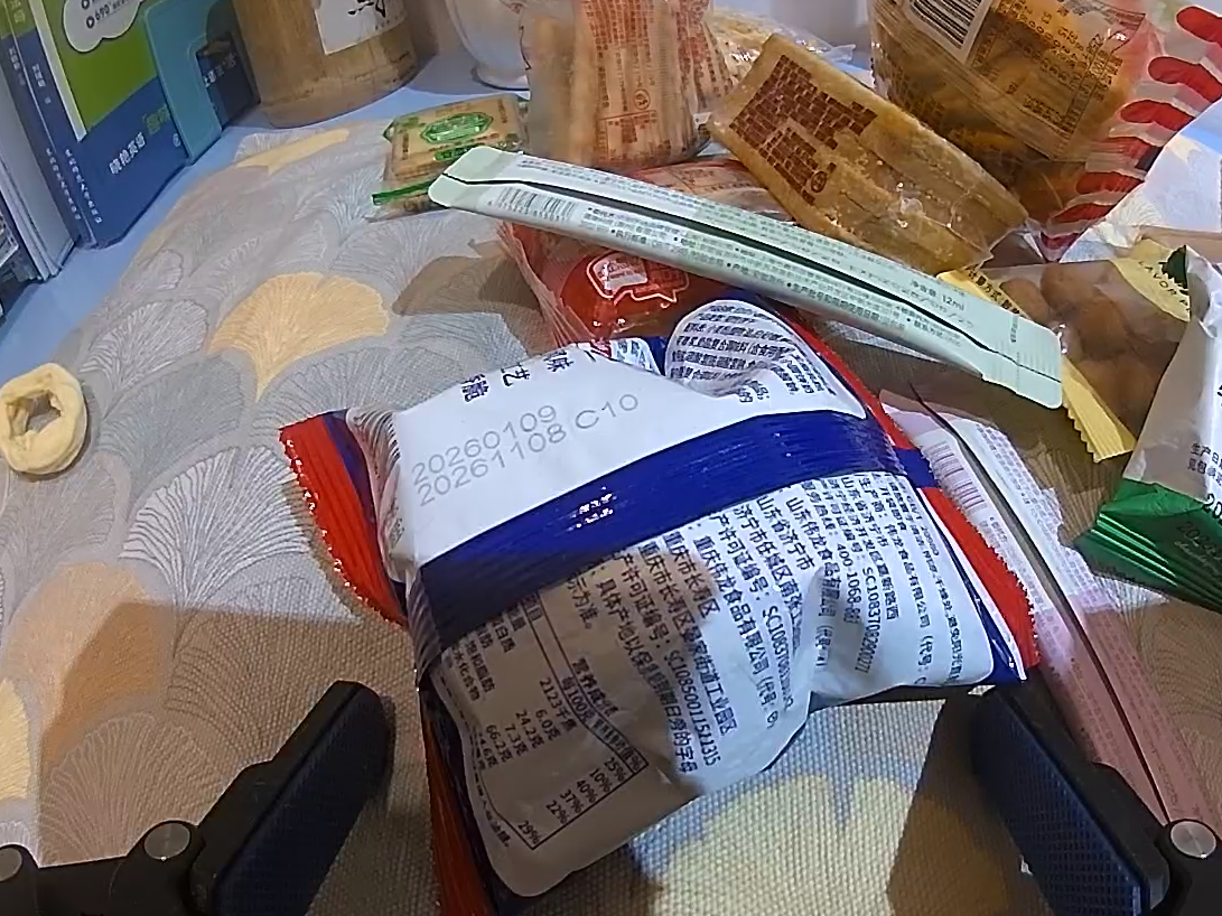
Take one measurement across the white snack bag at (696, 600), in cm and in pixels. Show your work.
Physical size ≈ 6.5 cm
Edges: (582, 346), (770, 763)
Size in pixels = √((770 - 582)² + (763 - 346)²) = 457 px
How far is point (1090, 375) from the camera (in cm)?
12.4
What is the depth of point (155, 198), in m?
0.272
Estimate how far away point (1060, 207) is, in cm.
14.2
